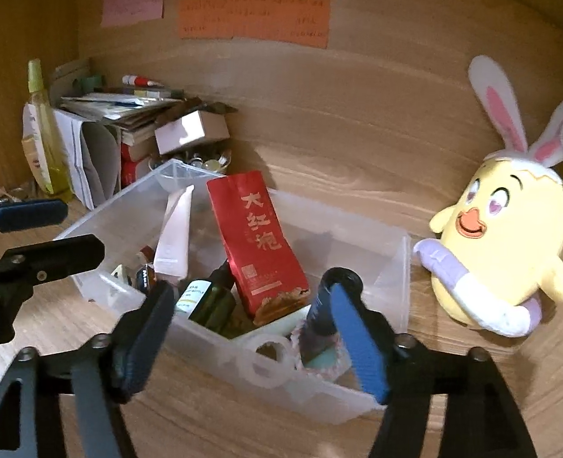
(1) camera to the translucent tape roll at (267, 360) distance pls
Answer in inches.
Solution: 5.3 inches
(2) Let me know the depth of the spot at pixel (278, 105). Answer in inches.
Solution: 12.9 inches
(3) How much is the distance from the translucent tape roll at (267, 360) to the red tea pouch at (258, 245) (inches)?
Solution: 4.7 inches
(4) What distance is the red tea pouch at (258, 245) from the camera at (inches)?
Solution: 9.4 inches
(5) I want to know how far the spot at pixel (330, 358) is from the camera. Answer in inches.
Solution: 7.7 inches
